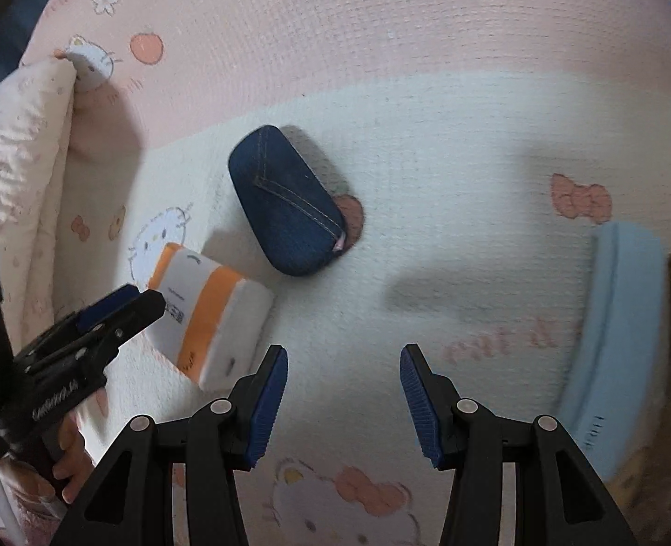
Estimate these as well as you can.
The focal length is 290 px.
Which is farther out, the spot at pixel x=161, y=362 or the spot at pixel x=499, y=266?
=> The spot at pixel x=161, y=362
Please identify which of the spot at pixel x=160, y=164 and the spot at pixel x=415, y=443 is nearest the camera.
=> The spot at pixel x=415, y=443
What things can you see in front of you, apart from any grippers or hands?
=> Dark blue pouch-like item, white-and-orange packet, light blue case-like object, patterned bedding
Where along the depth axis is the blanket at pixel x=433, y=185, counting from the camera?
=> 182 millimeters
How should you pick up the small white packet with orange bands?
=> Gently, by its sides, without crushing it
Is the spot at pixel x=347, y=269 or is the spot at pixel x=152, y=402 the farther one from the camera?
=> The spot at pixel x=152, y=402
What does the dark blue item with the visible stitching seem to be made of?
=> Denim-like fabric
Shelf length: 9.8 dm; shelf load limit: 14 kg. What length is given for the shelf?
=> The shelf is listed as 9.8 dm long.
